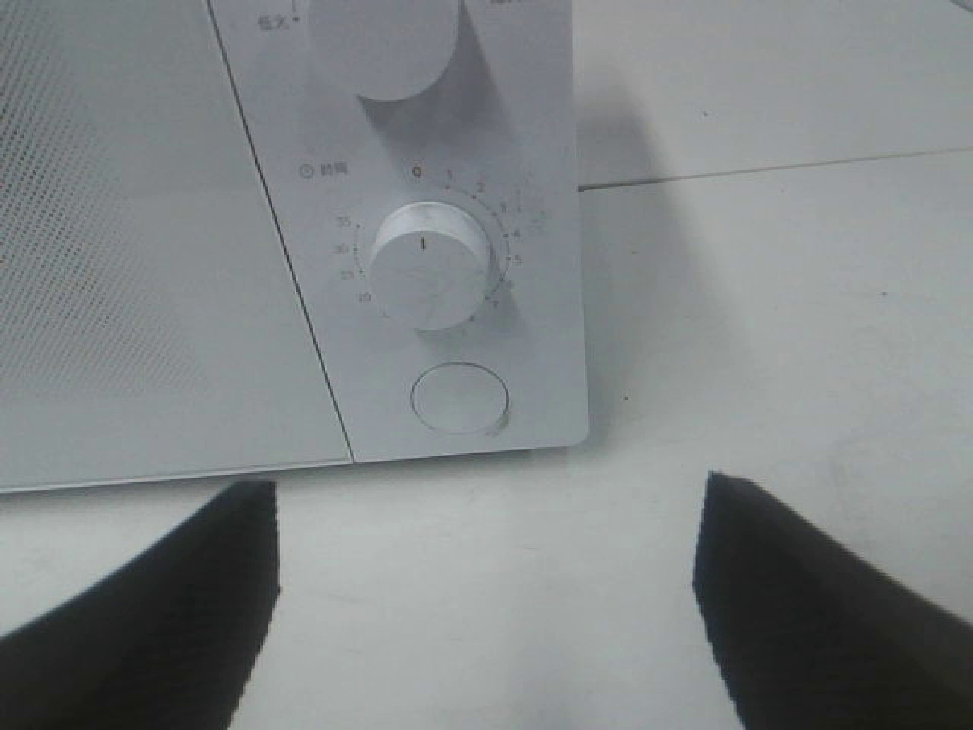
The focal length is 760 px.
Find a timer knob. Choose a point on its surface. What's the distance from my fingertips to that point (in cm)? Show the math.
Where the fingertips would meet: at (487, 532), depth ~ 12.0 cm
Timer knob: at (429, 266), depth ~ 22.3 cm
Ahead = object depth - fingertip depth = 22.3 - 12.0 = 10.3 cm
Right of the fingertips ~ -1.7 cm
Down from the fingertips ~ -5.1 cm
Straight-line distance = sqrt(ahead**2 + right**2 + down**2) = sqrt(10.3**2 + (-1.7)**2 + (-5.1)**2) = 11.6 cm
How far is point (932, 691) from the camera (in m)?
0.064
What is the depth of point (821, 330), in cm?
35.8
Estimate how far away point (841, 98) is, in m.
0.571
